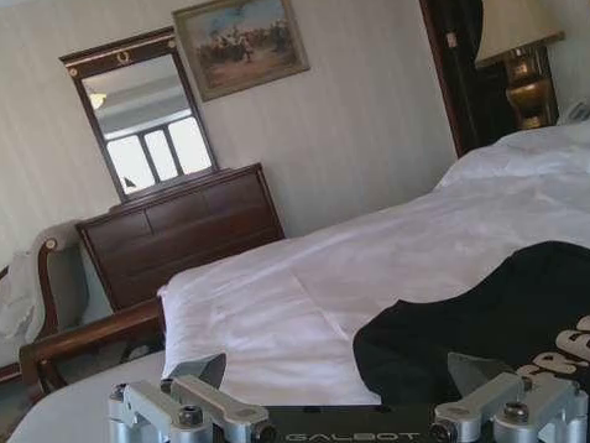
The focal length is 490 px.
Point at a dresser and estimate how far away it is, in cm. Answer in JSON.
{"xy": [214, 217], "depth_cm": 302.3}
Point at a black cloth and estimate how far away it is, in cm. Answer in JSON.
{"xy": [563, 309], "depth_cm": 60.4}
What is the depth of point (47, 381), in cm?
151.9
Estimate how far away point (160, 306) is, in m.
1.559
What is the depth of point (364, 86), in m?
3.595
